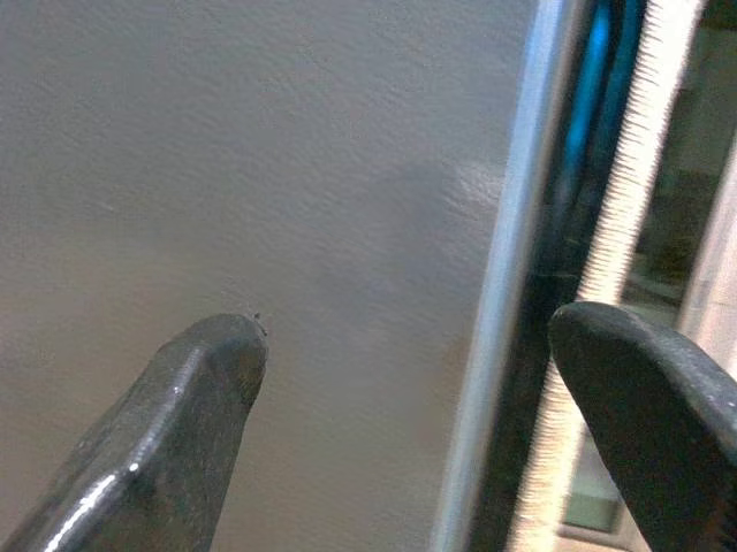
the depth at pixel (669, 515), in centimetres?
Estimated at 6.7 cm.
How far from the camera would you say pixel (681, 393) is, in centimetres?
Close to 6.4 cm.
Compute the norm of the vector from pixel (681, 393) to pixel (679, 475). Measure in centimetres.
approx 1.2 cm
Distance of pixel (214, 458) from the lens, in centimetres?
The depth is 7.3 cm.
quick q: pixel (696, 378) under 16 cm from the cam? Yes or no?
yes
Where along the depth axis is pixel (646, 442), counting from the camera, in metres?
It's 0.072 m away.
